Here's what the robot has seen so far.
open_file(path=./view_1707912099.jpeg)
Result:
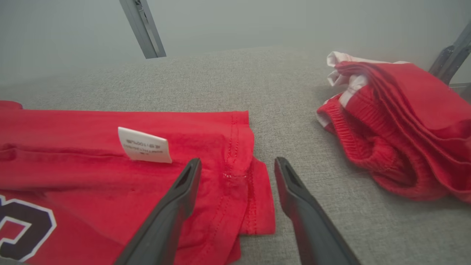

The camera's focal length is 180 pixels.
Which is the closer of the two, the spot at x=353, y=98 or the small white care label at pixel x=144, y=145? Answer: The small white care label at pixel x=144, y=145
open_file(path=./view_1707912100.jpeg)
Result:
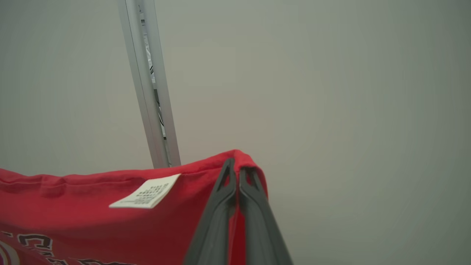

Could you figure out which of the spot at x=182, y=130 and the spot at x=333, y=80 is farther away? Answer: The spot at x=182, y=130
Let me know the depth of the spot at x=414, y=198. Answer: Roughly 0.370 m
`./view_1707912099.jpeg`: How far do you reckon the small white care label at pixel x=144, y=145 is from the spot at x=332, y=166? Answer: Roughly 0.145 m
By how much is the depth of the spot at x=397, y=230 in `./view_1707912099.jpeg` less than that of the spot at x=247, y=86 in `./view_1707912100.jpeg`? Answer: 0.223 m
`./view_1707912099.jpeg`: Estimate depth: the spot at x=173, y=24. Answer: Roughly 0.546 m
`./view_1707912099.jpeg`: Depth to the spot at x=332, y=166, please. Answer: Roughly 0.155 m
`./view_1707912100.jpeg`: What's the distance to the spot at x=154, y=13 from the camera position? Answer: Roughly 0.331 m
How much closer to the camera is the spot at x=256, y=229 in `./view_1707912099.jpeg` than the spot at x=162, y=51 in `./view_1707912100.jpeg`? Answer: 0.244 m
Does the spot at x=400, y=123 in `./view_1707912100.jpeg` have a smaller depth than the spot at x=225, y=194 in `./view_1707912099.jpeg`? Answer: Nope
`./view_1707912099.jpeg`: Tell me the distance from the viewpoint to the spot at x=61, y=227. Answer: Roughly 0.128 m
